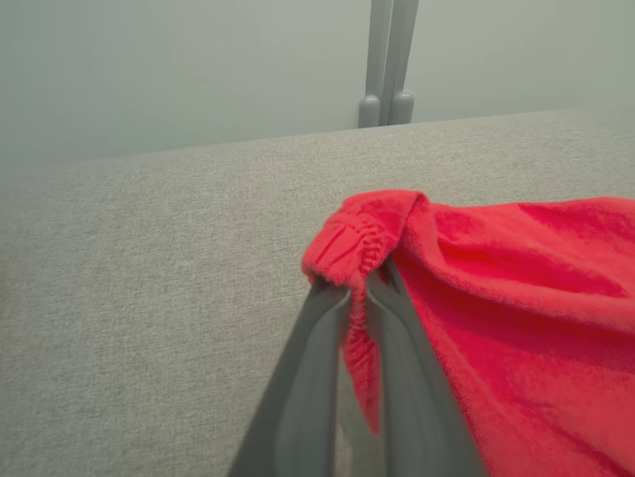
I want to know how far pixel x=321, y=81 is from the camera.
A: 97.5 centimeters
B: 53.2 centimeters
B

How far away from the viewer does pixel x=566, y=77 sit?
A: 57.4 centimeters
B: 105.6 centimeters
A

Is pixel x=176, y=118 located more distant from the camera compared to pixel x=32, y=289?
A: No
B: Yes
B

